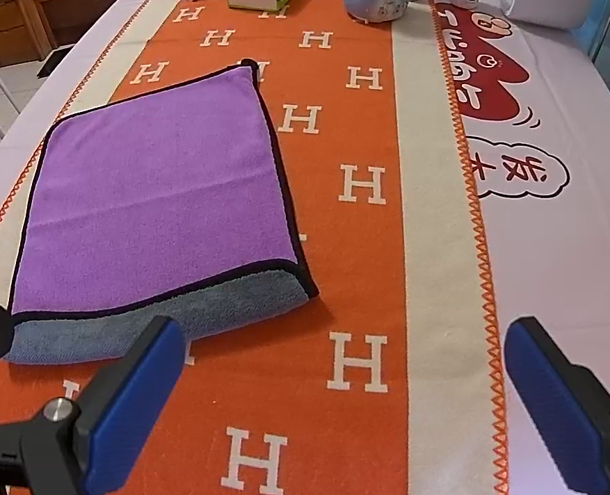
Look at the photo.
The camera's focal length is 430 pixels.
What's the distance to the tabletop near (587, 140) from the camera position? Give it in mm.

425 mm

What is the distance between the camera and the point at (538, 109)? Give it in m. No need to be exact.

0.46 m

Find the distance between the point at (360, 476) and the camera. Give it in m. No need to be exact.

0.27 m

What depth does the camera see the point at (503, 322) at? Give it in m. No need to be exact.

0.32 m

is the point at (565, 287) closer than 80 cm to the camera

yes

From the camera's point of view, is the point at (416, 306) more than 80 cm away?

no

